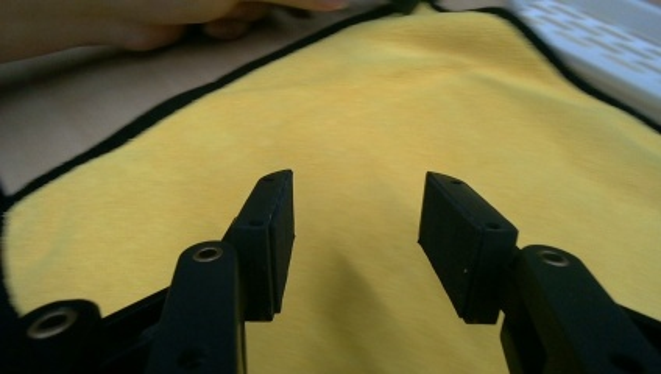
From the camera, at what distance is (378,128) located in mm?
183

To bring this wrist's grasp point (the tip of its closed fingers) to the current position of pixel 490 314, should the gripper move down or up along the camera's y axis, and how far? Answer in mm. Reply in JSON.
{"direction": "down", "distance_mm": 23}

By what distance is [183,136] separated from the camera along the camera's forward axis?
0.583ft

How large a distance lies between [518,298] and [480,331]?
7.2 cm

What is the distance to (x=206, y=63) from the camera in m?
0.214

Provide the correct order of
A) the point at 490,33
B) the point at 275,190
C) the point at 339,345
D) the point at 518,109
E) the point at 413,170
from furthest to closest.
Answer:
1. the point at 490,33
2. the point at 518,109
3. the point at 413,170
4. the point at 339,345
5. the point at 275,190

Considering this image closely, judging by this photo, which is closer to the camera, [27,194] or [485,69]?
[27,194]

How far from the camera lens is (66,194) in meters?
0.159

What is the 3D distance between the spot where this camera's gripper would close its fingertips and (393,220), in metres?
0.046

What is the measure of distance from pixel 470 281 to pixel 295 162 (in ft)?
0.363

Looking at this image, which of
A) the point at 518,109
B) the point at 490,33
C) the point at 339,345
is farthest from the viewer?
the point at 490,33

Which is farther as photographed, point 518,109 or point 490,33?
point 490,33

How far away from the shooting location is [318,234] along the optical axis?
149 millimetres

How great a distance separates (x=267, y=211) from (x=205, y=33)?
197 mm

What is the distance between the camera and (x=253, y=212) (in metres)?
0.080

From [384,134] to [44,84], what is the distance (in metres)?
0.205

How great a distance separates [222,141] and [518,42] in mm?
194

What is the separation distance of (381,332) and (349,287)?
2.1 cm

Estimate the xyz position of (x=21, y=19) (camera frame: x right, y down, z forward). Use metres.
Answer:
(-0.149, -0.081, 0.163)

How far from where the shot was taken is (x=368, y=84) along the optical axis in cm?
20.2

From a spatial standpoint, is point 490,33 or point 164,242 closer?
point 164,242

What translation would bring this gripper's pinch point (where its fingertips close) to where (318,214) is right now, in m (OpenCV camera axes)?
(-0.014, 0.006, 0.042)

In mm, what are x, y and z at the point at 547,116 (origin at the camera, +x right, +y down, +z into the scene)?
(126, -41, 194)

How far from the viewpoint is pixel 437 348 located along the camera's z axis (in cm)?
12.5

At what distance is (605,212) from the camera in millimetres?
159

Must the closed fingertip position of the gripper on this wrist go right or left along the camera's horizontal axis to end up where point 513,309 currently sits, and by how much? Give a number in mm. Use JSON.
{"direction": "right", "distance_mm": 29}

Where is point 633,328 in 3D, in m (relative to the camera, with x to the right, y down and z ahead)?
(0.045, 0.021, 0.050)
